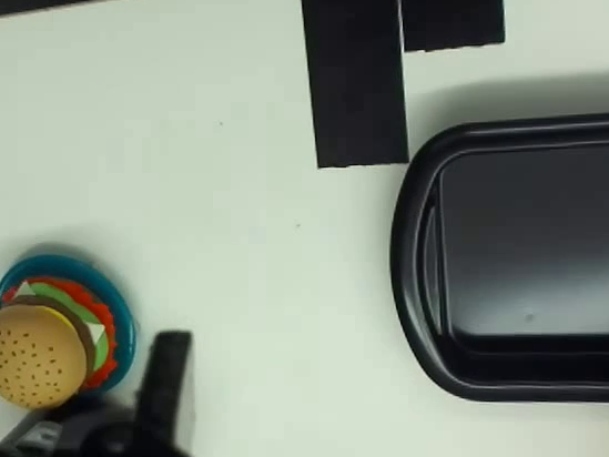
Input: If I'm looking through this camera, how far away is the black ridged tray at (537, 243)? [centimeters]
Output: Roughly 44.8 cm from the viewpoint.
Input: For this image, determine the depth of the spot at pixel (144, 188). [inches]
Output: That's 19.0 in.
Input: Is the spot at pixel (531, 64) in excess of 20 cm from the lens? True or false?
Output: true
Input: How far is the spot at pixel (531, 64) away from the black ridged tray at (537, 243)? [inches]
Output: About 3.7 in apart.
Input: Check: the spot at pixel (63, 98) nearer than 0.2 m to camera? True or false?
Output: false
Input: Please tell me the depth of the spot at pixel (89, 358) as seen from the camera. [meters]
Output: 0.472 m from the camera.
